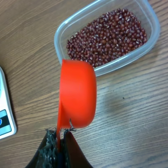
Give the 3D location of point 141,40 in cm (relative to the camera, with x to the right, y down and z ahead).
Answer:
(9.3, -7.1, 26.1)

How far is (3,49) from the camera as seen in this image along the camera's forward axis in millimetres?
406

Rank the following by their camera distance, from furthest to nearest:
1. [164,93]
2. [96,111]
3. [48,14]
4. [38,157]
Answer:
[48,14] > [96,111] > [164,93] > [38,157]

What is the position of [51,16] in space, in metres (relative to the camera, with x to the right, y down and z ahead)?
(-0.084, -0.171, 0.374)

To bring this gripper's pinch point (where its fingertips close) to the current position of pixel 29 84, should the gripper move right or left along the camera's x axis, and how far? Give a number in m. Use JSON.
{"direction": "left", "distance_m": 0.122}

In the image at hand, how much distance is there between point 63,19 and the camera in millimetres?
361

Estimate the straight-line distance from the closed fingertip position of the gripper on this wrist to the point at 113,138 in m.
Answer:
0.212

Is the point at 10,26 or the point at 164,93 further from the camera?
the point at 10,26

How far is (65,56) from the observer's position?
0.276 meters

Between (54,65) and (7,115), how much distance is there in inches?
6.46

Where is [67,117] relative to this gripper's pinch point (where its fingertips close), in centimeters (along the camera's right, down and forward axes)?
(0.3, -1.3, 0.3)

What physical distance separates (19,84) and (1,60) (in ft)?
0.341

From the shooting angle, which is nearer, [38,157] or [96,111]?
[38,157]

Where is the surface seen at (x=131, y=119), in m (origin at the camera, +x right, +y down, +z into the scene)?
(0.082, 0.063, 0.282)

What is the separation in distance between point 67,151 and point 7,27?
17.92 inches

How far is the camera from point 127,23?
0.880ft

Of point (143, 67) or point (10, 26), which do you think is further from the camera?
point (10, 26)

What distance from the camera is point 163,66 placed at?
282mm

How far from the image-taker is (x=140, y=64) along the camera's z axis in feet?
0.961

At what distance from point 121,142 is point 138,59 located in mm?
153

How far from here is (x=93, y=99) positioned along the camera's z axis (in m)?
0.102

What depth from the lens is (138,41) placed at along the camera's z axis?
26.2 centimetres

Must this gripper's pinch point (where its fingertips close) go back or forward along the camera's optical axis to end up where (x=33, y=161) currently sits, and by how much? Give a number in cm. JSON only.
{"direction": "back", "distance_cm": 3.7}

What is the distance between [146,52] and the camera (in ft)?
0.751

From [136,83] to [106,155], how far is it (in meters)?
0.141

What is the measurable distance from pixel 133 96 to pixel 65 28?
6.89 inches

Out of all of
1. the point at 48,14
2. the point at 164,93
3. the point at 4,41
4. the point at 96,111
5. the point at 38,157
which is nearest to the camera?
the point at 38,157
